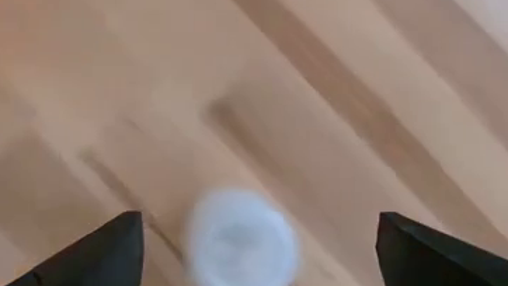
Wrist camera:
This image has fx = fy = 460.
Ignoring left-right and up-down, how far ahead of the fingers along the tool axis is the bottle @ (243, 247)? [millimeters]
Something like 15 millimeters.

